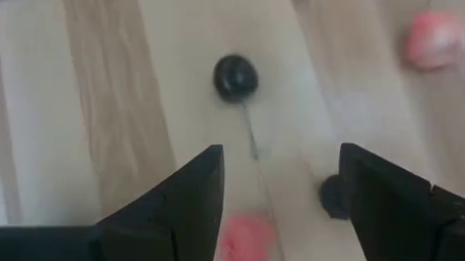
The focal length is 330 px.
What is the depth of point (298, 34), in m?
0.190
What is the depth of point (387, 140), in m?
0.177
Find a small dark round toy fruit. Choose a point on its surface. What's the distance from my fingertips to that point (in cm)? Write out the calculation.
Where the fingertips would meet: pixel (282, 155), depth ≈ 10.9 cm
Small dark round toy fruit: pixel (235, 72), depth ≈ 16.8 cm
Forward = object depth − fingertip depth = 16.8 − 10.9 = 5.9 cm
Right of the fingertips ≈ -1.8 cm
Down from the fingertips ≈ -3.2 cm
Straight-line distance = √(forward² + right² + down²) = √(5.9² + (-1.8)² + (-3.2)²) = 6.9 cm
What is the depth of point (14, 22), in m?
0.201
